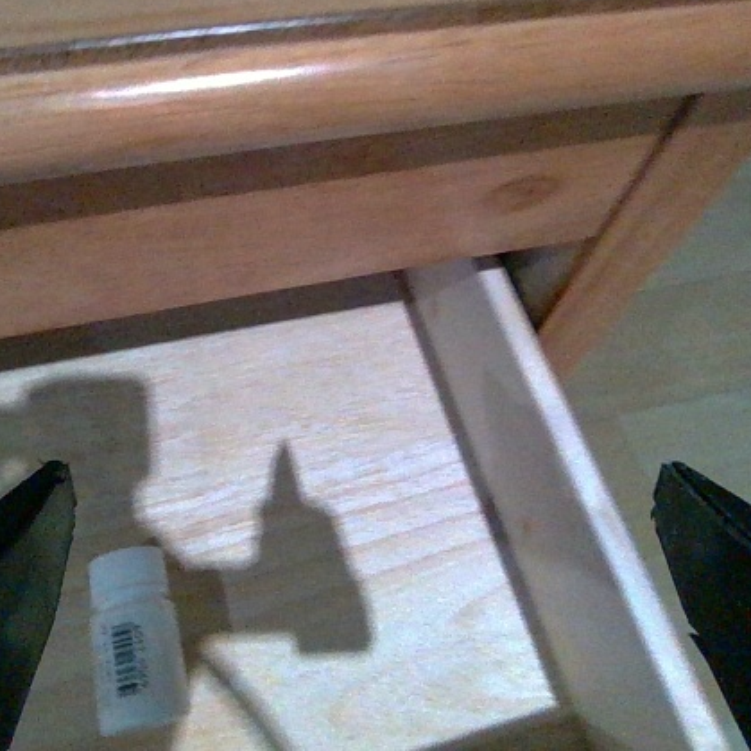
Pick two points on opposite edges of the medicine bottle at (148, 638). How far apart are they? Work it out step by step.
True span ~ 2.8 cm
Endpoints: (93, 644), (179, 635)
Apparent span = sqrt((179 - 93)**2 + (644 - 635)**2) = 86 px
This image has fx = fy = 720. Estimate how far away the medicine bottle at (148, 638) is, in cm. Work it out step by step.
Distance from the camera = focal length * true span / apparent span = 720 * 2.8 / 86 = 23.4 cm
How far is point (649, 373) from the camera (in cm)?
69.7
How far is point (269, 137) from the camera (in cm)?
13.7
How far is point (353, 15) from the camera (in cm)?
13.5
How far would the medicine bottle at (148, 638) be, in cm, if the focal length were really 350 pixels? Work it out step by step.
Distance from the camera = focal length * true span / apparent span = 350 * 2.8 / 86 = 11.4 cm
